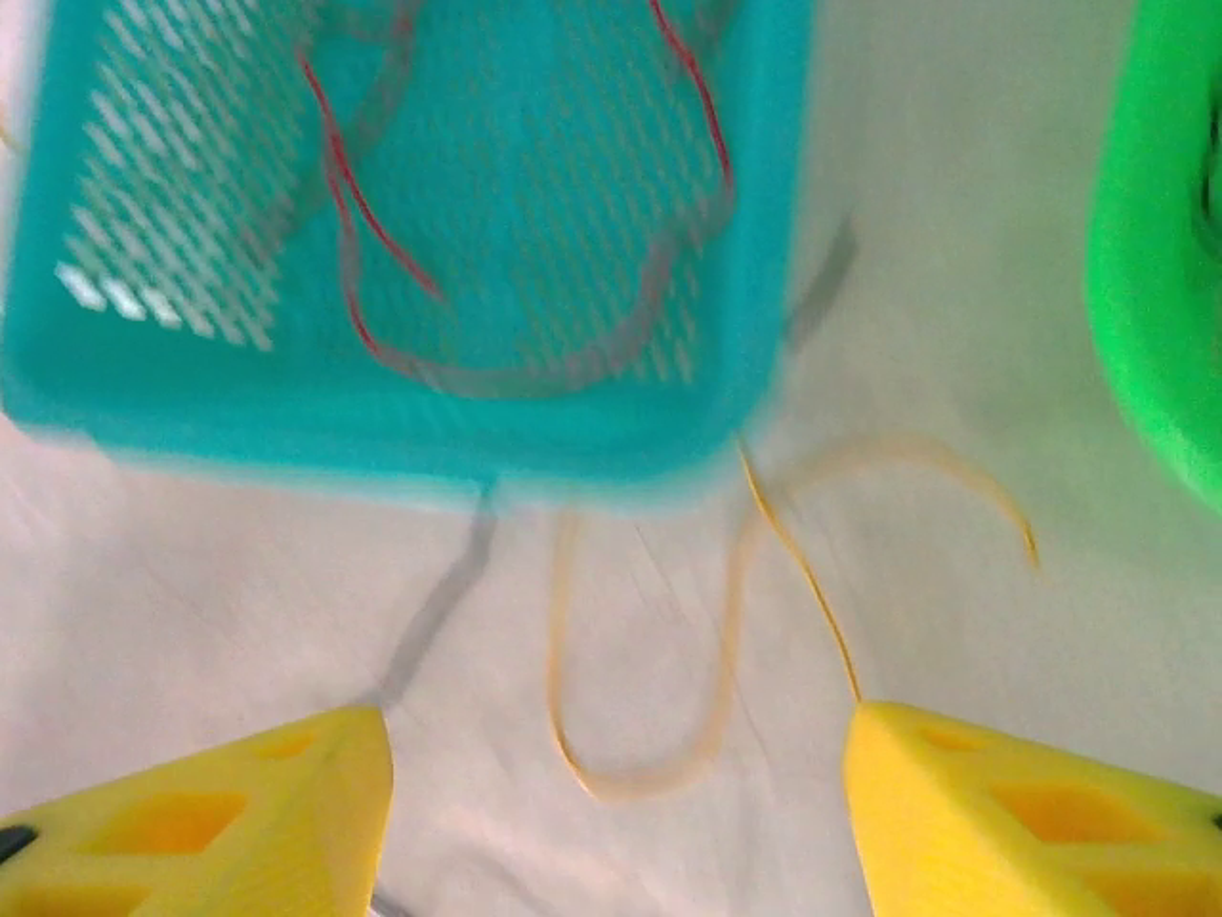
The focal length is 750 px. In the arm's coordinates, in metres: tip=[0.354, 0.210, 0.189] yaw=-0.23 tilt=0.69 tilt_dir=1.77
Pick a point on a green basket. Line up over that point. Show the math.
Green basket: pixel (1156, 234)
Spot straight below the gripper: (777, 638)
Gap right in the image ≈ 0.087 m
Gap up in the image ≈ 0.085 m
Image right, in the arm's axes = (cos(yaw), sin(yaw)) = (cos(-0.23), sin(-0.23)) = (0.974, -0.228)
Image up, in the arm's axes = (-sin(yaw), cos(yaw)) = (0.228, 0.974)
Move = gap right × image right + gap up × image up = 0.087 × (0.974, -0.228) + 0.085 × (0.228, 0.974) = (0.104, 0.063) m
Goal = tip + move = (0.354, 0.210) + (0.104, 0.063) = (0.458, 0.273) m
Distance to move = √(0.104² + 0.063²) = 0.122 m
Lined up to begin with (within 0.02 m)? 0.122 ≥ 0.02, so no
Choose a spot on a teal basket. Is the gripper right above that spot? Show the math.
Teal basket: pixel (527, 151)
Spot straight below the gripper: (777, 638)
Gap right in the image ≈ -0.089 m
Gap up in the image ≈ 0.191 m
Image right, in the arm's axes = (cos(yaw), sin(yaw)) = (cos(-0.23), sin(-0.23)) = (0.974, -0.228)
Image up, in the arm's axes = (-sin(yaw), cos(yaw)) = (0.228, 0.974)
Move = gap right × image right + gap up × image up = -0.089 × (0.974, -0.228) + 0.191 × (0.228, 0.974) = (-0.043, 0.206) m
Goal = tip + move = (0.354, 0.210) + (-0.043, 0.206) = (0.311, 0.416) m
Distance to move = √((-0.043)² + 0.206²) = 0.210 m
Lined up (within 0.02 m)? 0.210 ≥ 0.02, so no
